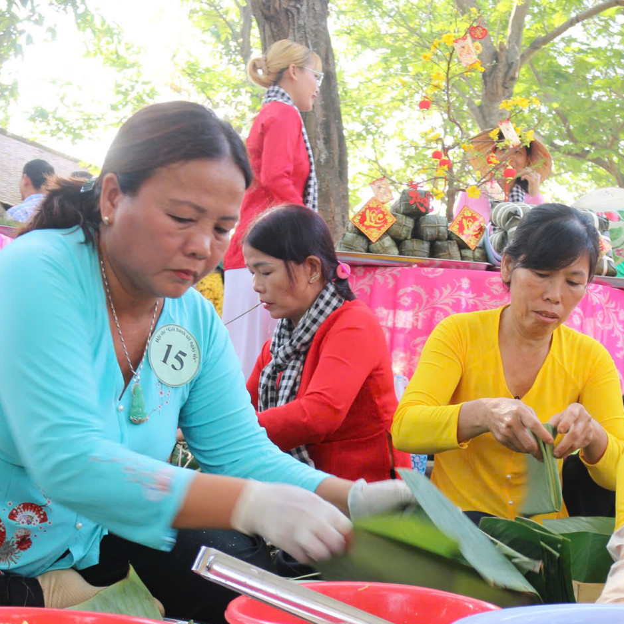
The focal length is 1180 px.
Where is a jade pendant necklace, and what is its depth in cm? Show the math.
Pixel: (132, 365)
Endpoints: (100, 251), (144, 421)
Size in pixels = sqrt((144 - 100)^2 + (421 - 251)^2) = 176 px
Actual size: about 28.1 cm
Depth = focal length * actual size / size in pixels = 1180 * 28.1 / 176 = 188.4 cm
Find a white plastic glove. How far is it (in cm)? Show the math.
Pixel: (292, 520)
Endpoints: (236, 501), (347, 541)
Size in pixels = sqrt((347 - 236)^2 + (541 - 501)^2) = 118 px
Actual size: about 15.2 cm
Depth = focal length * actual size / size in pixels = 1180 * 15.2 / 118 = 152.0 cm
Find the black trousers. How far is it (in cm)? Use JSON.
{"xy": [589, 488], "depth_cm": 253.8}
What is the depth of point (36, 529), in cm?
187.0
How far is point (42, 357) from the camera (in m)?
1.633
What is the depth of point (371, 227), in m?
3.883
